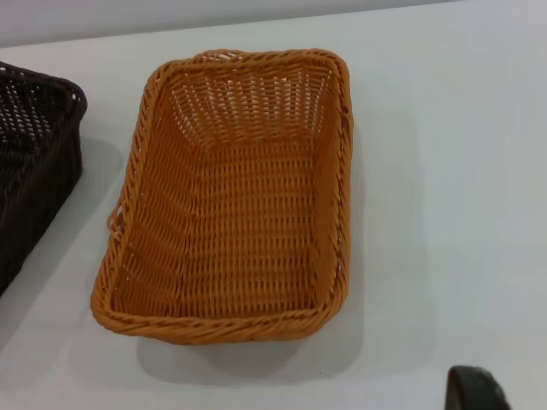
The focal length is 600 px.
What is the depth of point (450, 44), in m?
0.669
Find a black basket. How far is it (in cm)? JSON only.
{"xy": [39, 108], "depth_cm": 60.0}
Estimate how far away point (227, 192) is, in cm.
59.3
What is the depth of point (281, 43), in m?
0.706
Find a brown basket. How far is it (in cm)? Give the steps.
Pixel: (229, 221)
Opposite edges: (120, 193), (348, 199)
Span in pixels = √((348 − 120)² + (199 − 193)²) = 228 px
Actual span ≈ 19.8 cm
Depth = focal length × actual span / span in pixels = 600 × 19.8 / 228 = 52.1 cm
